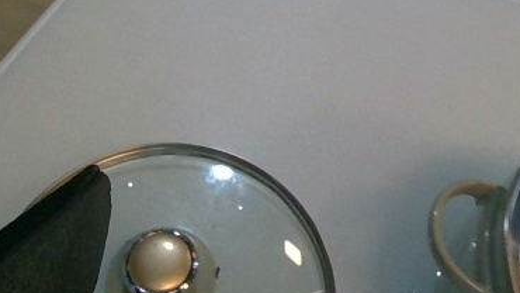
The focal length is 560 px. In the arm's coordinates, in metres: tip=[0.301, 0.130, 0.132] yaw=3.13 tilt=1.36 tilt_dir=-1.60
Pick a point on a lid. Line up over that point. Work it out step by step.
Lid: at (248, 248)
Going straight down, the gripper lands: below the image
Gap right in the image ≈ 0.002 m
Gap up in the image ≈ 0.165 m
Image right, in the arm's axes = (cos(yaw), sin(yaw)) = (cos(3.13), sin(3.13)) = (-1.000, 0.012)
Image up, in the arm's axes = (-sin(yaw), cos(yaw)) = (-0.012, -1.000)
Move = gap right × image right + gap up × image up = 0.002 × (-1.000, 0.012) + 0.165 × (-0.012, -1.000) = (-0.004, -0.165) m
New position = tip + move = (0.301, 0.130) + (-0.004, -0.165) = (0.297, -0.035) m
Length of the move = √((-0.004)² + (-0.165)²) = 0.165 m
Already lined up (within 0.02 m)? 0.165 ≥ 0.02, so no
